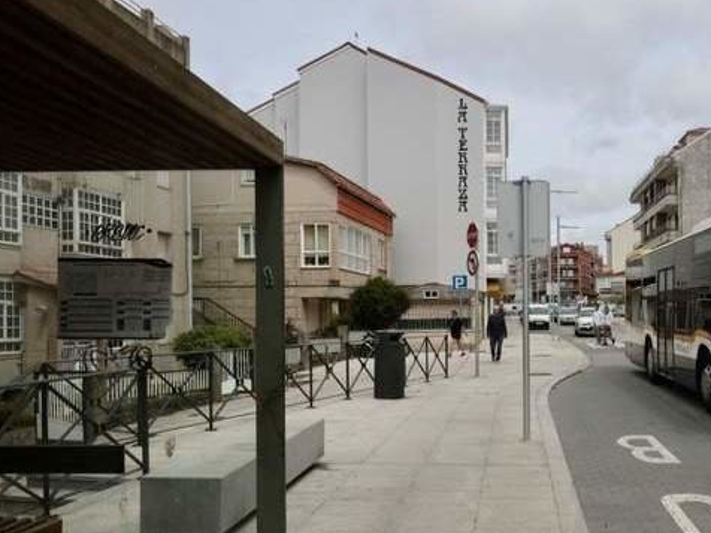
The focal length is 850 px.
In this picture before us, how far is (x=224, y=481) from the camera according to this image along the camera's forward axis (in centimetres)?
611

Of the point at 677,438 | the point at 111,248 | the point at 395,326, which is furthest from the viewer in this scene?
the point at 395,326

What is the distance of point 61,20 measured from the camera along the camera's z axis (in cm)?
336

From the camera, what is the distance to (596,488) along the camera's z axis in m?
7.70

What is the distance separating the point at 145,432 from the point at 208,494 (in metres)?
2.62

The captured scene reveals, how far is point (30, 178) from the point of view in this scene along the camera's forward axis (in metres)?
20.9

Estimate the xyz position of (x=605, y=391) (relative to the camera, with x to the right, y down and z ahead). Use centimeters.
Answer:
(512, 258, 1679)

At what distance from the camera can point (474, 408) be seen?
14.1 m

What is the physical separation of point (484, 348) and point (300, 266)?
8.39m

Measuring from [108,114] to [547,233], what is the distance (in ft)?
22.9

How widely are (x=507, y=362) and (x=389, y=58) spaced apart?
3072 centimetres

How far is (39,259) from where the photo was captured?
68.9 feet

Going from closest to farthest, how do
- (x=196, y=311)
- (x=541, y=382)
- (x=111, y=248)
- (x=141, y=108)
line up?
1. (x=141, y=108)
2. (x=541, y=382)
3. (x=111, y=248)
4. (x=196, y=311)

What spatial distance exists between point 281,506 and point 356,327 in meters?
30.8

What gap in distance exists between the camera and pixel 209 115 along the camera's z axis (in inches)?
173

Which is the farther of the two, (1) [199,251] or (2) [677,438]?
(1) [199,251]

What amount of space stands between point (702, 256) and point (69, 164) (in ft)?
32.6

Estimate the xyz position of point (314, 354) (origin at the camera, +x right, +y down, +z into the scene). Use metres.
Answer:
(-0.77, 1.84, 17.98)

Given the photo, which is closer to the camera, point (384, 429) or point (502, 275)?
point (384, 429)

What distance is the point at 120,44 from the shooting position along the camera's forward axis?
3.73 m

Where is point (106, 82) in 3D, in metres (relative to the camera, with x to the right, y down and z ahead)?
(-1.05, -0.79, 4.06)

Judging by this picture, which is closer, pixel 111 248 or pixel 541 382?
pixel 541 382

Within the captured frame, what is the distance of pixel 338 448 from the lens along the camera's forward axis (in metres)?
10.2
